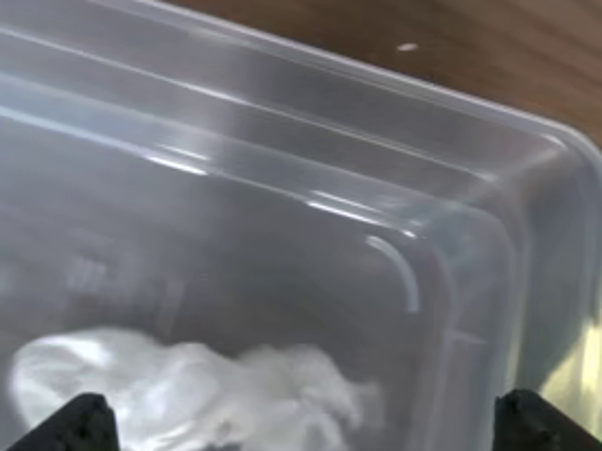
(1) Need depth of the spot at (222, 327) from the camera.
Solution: About 25.1 cm.
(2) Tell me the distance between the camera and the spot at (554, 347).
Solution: About 25.8 cm.
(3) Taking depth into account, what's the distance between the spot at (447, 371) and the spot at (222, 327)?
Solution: About 8.2 cm.
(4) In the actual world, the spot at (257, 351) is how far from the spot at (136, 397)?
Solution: About 4.3 cm.
